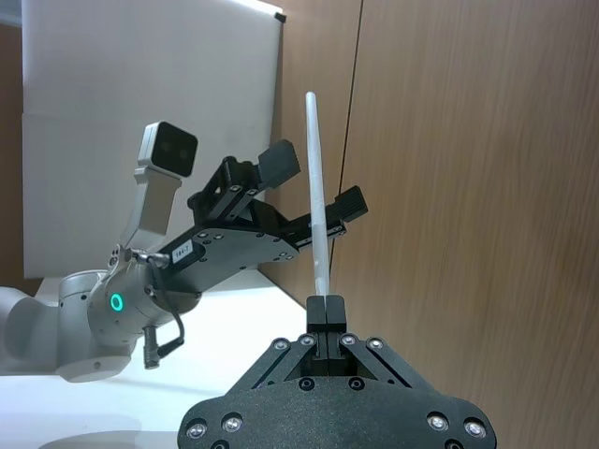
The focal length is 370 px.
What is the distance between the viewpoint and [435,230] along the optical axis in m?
0.460

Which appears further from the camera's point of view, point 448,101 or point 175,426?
point 448,101

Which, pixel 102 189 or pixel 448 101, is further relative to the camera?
pixel 102 189

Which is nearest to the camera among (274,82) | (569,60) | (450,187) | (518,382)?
(569,60)

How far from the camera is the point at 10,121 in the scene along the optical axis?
0.676 metres

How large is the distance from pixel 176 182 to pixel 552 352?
36.5 centimetres

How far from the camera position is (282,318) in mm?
694

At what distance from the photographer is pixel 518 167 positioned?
369mm

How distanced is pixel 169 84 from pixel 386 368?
2.558ft

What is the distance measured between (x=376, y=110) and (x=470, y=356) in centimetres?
36.0

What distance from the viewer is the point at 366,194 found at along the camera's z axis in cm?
57.9

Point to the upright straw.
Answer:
(314, 151)

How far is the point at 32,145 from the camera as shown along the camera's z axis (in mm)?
686

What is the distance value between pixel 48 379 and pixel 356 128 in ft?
1.792

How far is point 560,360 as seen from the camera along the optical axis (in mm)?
333

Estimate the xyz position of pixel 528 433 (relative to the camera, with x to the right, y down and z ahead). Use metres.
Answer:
(0.224, 0.206, 0.359)

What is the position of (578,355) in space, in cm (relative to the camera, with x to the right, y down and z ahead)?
(24.4, 11.6, 32.0)

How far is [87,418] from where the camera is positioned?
38.7cm
